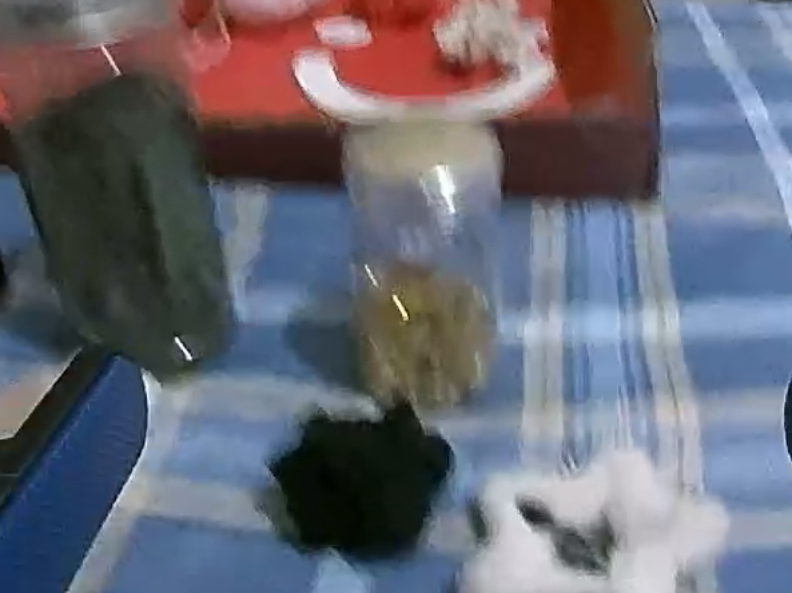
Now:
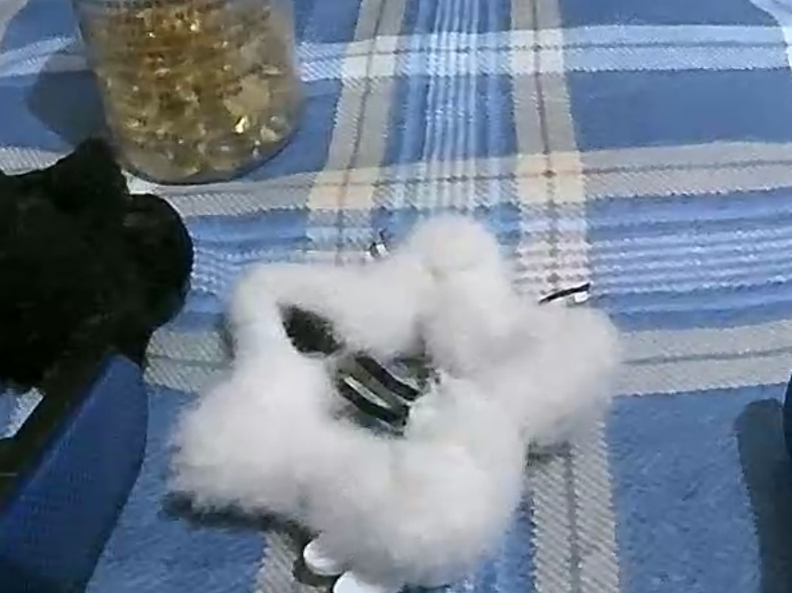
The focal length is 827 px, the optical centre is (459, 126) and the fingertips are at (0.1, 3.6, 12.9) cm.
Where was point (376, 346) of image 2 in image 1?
[578, 524]
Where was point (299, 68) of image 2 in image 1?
[498, 332]
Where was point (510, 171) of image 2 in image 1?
[651, 407]
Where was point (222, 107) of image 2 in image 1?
[453, 364]
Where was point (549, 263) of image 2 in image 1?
[678, 469]
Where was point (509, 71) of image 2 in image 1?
[642, 332]
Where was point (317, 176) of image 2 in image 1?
[520, 412]
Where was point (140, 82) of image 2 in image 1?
[397, 344]
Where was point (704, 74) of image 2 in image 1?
[776, 335]
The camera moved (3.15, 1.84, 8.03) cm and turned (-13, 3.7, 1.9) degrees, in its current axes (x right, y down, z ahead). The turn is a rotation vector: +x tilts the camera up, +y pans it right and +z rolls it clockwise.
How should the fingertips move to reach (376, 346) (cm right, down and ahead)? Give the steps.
In image 1: (578, 524)
Lens distortion: too large to triangulate
Depth by eye: about 12.2 cm
Right of the camera = (x - centre x) * depth / focal length = (376 - 459) * 12.2 / 827 = -1.2 cm
Down from the camera = (y - centre y) * depth / focal length = (346 - 126) * 12.2 / 827 = 3.2 cm
Offset = (right, down, depth) - fingertips = (-1.2, 3.2, 12.2) - (0.1, 3.6, 12.9) = (-1.3, -0.4, -0.7) cm
Between the fingers? yes
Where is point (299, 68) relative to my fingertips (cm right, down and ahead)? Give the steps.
In image 1: (498, 332)
Lens distortion: small
Without the rotation = (498, 332) rotated by (13, -3.7, -1.9) degrees = (448, 140)
Disparity in x = 448 - 299 = 149 px
Pixels from centre = 448 - 459 = -11 px
Depth = (focal length * move right - pixels from centre * move ahead) / disparity = (827 * 3.15 - (-11) * 8.03) / 149 = (2605.05 - (-88.33)) / 149 = 2693.38 / 149 = 18.1 cm
Right of the camera = (x - centre x) * depth / focal length = (299 - 459) * 18.1 / 827 = -3.5 cm
Down from the camera = (y - centre y) * depth / focal length = (68 - 126) * 18.1 / 827 = -1.3 cm
Offset = (right, down, depth) - fingertips = (-3.5, -1.3, 18.1) - (0.1, 3.6, 12.9) = (-3.6, -4.9, 5.2) cm
Between the fingers? no
